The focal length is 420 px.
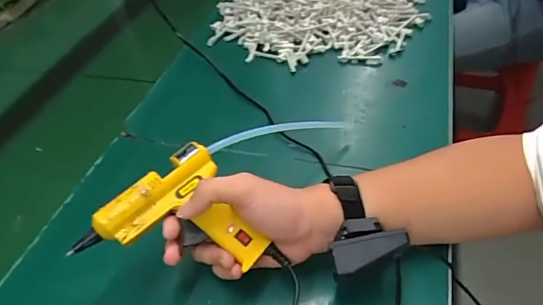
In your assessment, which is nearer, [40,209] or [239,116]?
[239,116]

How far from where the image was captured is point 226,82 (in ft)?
2.21

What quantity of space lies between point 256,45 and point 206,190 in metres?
0.43

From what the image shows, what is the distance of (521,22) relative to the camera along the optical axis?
107.3 cm

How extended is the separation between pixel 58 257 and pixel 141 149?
18.2 centimetres

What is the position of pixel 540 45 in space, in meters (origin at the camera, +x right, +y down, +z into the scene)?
(0.699, -0.275, 1.115)

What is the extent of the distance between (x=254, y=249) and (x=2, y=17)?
33.33 inches

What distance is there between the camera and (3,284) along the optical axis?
0.41 metres

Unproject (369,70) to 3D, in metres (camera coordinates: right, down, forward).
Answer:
(0.153, -0.126, 0.667)

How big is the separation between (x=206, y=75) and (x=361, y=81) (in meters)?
0.24

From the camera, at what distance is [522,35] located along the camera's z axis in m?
1.08

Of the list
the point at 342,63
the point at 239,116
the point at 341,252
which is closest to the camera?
the point at 341,252

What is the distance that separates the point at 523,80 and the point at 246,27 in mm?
885

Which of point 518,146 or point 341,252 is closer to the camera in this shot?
point 341,252

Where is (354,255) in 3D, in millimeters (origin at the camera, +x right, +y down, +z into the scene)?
(69, 87, 348)

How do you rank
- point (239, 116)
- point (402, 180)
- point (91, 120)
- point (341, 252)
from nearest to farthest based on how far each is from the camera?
point (341, 252), point (402, 180), point (239, 116), point (91, 120)

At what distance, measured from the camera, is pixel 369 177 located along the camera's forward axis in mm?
407

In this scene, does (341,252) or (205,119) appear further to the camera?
(205,119)

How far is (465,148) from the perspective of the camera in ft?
1.43

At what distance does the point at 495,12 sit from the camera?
3.564ft

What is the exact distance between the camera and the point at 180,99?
2.218ft

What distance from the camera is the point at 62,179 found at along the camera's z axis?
0.83m

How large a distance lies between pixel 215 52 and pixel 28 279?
44.6 cm
